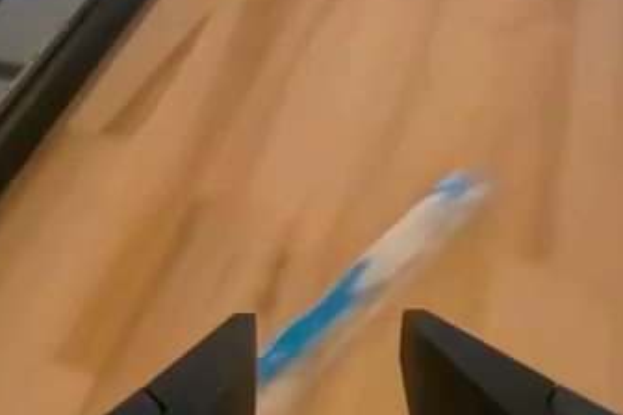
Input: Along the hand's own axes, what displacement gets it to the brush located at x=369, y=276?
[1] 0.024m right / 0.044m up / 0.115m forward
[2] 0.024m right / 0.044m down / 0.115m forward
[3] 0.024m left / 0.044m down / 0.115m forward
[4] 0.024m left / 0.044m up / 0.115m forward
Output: [2] 0.024m right / 0.044m down / 0.115m forward
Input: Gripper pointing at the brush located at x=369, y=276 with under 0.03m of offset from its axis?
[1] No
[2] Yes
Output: [1] No
